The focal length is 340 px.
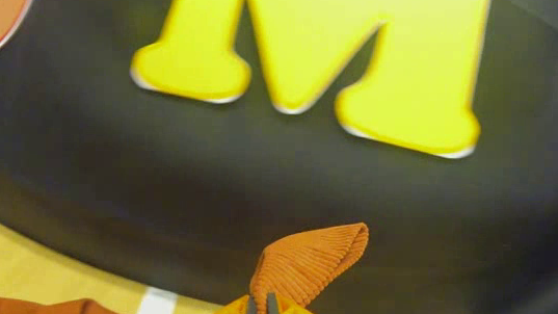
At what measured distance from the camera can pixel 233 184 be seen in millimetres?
342

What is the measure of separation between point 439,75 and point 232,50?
0.681 feet

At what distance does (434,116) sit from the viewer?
31.1 cm

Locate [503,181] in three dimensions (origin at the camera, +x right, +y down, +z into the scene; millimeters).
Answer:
(270, 34, 333)

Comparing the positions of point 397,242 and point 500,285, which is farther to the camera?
point 500,285

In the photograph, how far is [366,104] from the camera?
31.0 centimetres

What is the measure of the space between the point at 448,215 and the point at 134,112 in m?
0.375

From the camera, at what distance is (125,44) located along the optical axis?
30.1 centimetres

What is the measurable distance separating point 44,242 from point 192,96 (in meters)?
0.404

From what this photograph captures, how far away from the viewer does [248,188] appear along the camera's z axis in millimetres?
343

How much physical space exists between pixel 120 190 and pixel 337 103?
265 millimetres

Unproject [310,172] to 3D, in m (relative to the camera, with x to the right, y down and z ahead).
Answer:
(0.032, 0.017, 0.334)

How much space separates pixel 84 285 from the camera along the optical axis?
412mm

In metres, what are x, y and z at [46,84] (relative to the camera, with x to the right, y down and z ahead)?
(-0.272, -0.096, 0.312)

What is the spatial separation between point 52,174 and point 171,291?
26.3 cm

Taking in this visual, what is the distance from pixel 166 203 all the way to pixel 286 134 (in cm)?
16.2

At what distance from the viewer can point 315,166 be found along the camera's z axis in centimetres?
33.2

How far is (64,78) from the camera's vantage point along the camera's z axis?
31.1 centimetres

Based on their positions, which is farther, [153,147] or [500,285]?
[500,285]

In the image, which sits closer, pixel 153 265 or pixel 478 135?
pixel 478 135

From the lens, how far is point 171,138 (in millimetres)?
327
